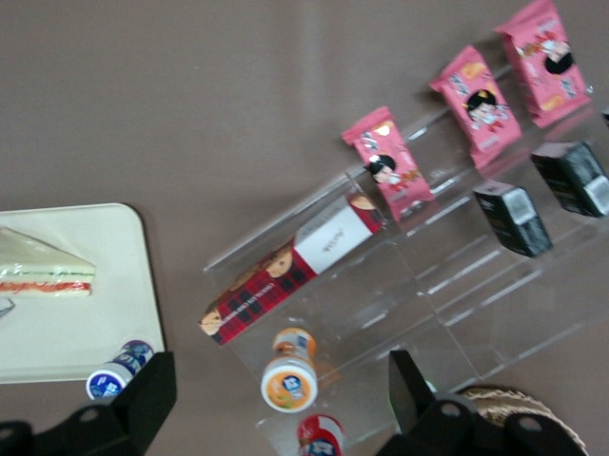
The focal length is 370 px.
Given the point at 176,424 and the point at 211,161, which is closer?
the point at 211,161

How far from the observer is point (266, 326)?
53.1cm

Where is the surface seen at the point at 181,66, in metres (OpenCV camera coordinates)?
(-0.163, -0.208, 0.467)

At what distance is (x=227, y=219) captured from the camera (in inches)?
19.85

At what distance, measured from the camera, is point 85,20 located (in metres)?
0.461

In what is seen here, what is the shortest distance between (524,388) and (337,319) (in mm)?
295

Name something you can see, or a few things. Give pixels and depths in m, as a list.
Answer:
- sandwich (48,272): 0.485 m
- orange-capped bottle (290,386): 0.358 m
- tray (90,329): 0.549 m

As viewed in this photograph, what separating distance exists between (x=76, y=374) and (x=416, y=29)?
2.271 feet

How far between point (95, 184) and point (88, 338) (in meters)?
0.237

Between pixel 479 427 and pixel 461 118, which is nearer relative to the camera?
pixel 479 427

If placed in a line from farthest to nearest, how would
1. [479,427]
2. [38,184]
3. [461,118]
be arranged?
[38,184] > [461,118] > [479,427]

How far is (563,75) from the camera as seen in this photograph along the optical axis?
1.258 ft

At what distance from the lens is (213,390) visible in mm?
561

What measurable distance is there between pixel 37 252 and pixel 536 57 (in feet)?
2.175

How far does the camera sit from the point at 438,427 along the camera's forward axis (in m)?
0.089

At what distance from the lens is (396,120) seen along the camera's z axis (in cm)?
46.6

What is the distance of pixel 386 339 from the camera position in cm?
52.3

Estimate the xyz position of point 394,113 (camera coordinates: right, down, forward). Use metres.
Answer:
(0.109, -0.146, 0.464)
